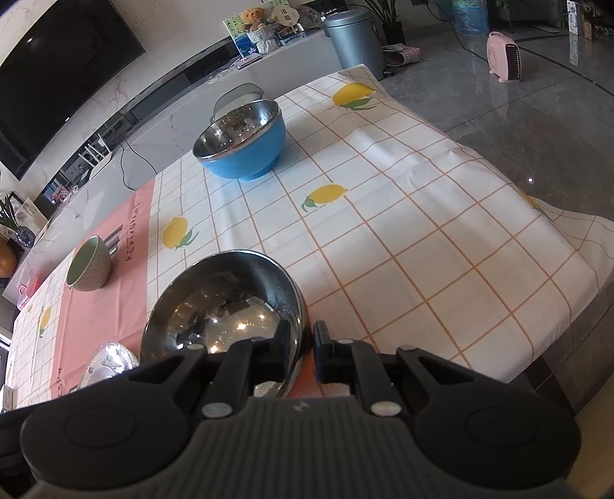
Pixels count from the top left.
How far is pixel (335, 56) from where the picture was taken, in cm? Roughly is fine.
126 centimetres
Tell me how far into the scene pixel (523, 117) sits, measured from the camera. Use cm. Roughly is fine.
75 centimetres
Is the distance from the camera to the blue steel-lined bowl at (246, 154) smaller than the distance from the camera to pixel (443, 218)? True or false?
False
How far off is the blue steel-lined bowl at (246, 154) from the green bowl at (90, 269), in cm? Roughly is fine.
28 centimetres
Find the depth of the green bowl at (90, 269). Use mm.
337 millimetres
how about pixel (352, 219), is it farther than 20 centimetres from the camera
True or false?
True
